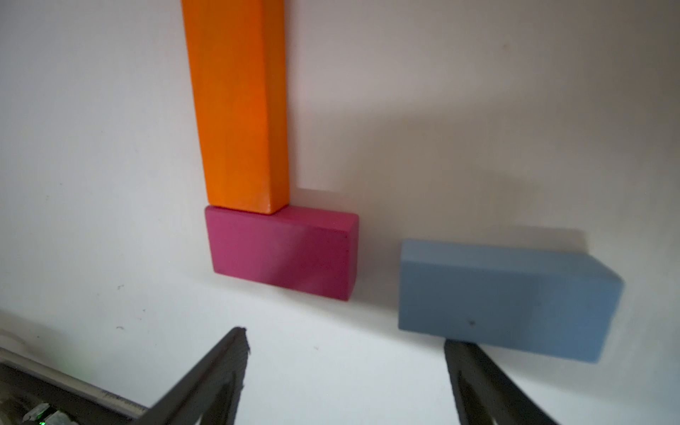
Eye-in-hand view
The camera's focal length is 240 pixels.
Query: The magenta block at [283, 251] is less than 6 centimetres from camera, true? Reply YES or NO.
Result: NO
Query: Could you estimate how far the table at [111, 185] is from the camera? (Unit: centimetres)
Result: Its depth is about 12.1 centimetres.
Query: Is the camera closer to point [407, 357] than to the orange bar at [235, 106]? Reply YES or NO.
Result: NO
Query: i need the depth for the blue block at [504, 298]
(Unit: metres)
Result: Depth: 0.075 metres.
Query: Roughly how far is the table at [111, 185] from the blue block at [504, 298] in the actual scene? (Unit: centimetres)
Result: Best guess: 17.9 centimetres.
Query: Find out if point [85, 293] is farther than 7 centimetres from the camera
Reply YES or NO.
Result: YES
